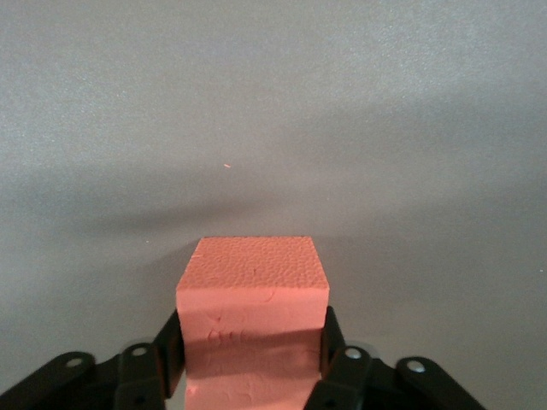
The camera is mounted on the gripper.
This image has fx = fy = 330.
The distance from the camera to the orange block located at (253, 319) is 132 mm.
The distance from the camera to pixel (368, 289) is 191 mm.
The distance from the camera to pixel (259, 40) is 157 mm.
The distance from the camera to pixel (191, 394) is 138 mm.
